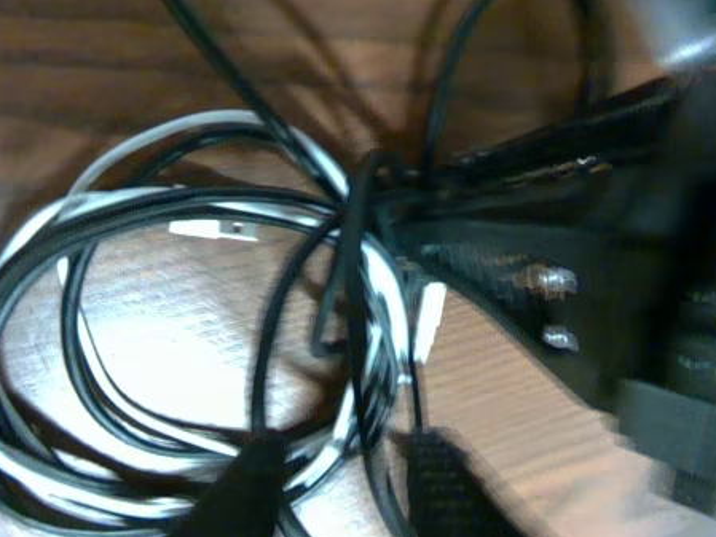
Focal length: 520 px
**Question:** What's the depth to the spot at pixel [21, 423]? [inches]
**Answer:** ~5.8 in

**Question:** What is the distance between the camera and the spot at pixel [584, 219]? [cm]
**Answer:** ~10.2 cm

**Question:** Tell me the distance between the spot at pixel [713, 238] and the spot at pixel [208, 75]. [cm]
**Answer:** ~13.1 cm

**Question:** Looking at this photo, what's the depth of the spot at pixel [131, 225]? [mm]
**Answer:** ~141 mm

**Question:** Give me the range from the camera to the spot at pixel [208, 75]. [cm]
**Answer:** ~14.9 cm

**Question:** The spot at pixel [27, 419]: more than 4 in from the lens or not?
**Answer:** Yep

